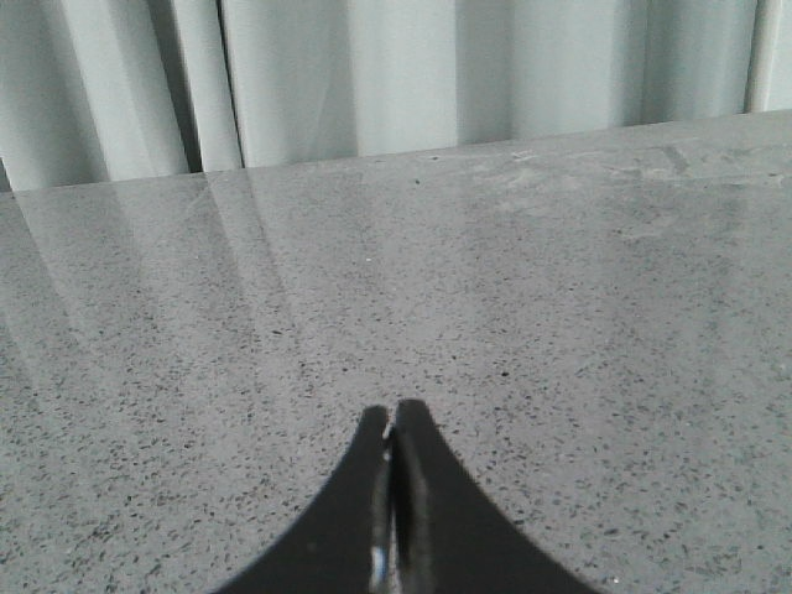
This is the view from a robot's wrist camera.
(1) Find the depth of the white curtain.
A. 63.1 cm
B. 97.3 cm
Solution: A
